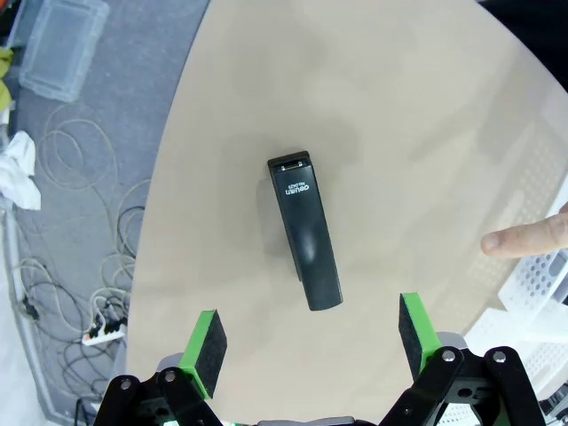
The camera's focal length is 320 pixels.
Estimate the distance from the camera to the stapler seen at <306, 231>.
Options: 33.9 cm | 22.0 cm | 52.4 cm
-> 22.0 cm
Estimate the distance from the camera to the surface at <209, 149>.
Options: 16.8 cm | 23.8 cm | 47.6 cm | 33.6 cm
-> 23.8 cm
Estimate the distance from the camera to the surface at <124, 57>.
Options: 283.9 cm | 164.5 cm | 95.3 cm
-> 95.3 cm
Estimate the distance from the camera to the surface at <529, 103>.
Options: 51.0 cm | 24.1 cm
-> 24.1 cm
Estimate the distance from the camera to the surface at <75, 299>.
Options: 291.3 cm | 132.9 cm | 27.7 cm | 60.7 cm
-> 132.9 cm
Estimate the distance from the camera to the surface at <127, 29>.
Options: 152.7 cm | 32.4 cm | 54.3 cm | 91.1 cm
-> 91.1 cm
